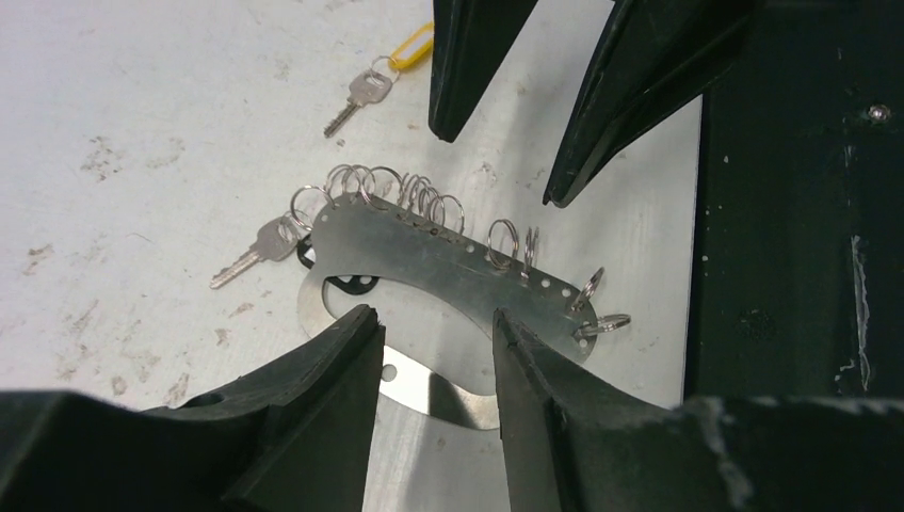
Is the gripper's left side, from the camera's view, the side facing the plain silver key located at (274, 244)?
yes
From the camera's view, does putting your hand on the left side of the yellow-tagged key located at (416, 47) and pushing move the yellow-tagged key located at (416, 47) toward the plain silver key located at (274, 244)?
no
